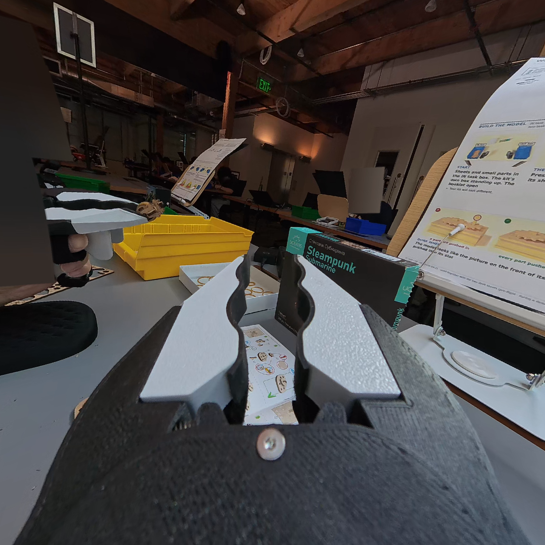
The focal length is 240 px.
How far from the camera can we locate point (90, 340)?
30.6 cm

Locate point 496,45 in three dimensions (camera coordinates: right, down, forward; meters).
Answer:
(2.970, -2.997, 3.217)

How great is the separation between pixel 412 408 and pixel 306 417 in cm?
21.9

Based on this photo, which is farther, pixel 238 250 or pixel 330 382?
pixel 238 250

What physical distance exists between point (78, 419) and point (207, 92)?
592.4cm

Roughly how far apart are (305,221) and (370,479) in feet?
7.274

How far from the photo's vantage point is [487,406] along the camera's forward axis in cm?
32.0

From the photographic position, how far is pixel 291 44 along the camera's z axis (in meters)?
4.380

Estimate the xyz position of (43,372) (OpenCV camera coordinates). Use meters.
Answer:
(-0.247, 0.108, 0.258)

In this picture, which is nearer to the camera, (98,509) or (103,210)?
(98,509)

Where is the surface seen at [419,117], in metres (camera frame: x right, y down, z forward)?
(2.476, -2.601, 4.077)

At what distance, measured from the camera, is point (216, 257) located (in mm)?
598

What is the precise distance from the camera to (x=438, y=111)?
3.871 m

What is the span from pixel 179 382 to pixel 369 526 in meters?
0.051

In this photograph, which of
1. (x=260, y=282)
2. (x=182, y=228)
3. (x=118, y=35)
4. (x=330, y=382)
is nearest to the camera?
(x=330, y=382)

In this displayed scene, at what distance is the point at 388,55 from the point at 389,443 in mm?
5401

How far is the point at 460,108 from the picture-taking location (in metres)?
3.653

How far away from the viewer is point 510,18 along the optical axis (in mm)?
2782

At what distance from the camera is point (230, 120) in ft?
16.605

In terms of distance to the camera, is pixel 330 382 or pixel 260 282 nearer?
pixel 330 382

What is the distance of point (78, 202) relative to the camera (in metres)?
0.263

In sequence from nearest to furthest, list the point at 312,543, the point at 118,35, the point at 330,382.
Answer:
the point at 312,543
the point at 330,382
the point at 118,35

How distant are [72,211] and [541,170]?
55.3 cm
